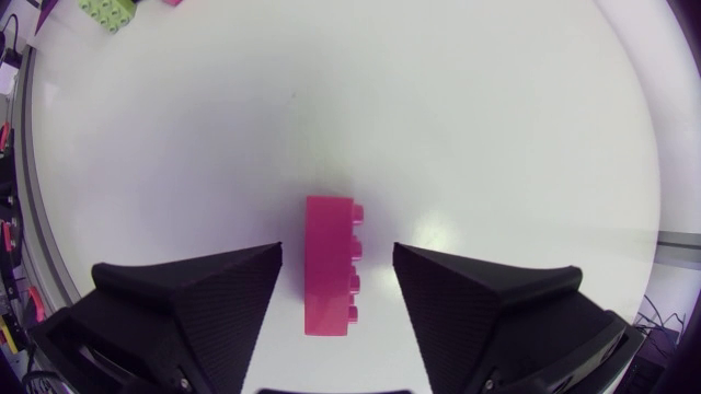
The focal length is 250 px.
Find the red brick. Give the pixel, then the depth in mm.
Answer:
(332, 266), 98 mm

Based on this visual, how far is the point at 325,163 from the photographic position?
0.428 ft

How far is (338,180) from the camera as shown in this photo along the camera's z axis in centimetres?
13.0

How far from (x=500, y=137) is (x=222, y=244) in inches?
7.13

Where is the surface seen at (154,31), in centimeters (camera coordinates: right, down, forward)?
(-15.0, -12.4, 12.9)

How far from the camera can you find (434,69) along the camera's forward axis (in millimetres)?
136

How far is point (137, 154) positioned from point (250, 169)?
89 mm

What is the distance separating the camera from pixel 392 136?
5.23 inches

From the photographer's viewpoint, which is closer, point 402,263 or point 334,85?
point 402,263

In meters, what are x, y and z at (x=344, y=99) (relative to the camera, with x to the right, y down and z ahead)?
(0.002, -0.047, 0.133)

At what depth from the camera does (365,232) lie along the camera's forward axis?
13.0 cm

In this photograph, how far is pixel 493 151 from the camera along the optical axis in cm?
13.5

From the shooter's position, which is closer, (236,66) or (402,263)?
(402,263)

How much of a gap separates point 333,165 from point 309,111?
33mm

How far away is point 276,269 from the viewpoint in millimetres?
117

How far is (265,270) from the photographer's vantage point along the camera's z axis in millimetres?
102

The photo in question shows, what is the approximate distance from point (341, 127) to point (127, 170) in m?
0.149

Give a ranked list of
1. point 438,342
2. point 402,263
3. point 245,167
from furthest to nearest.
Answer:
point 245,167
point 402,263
point 438,342
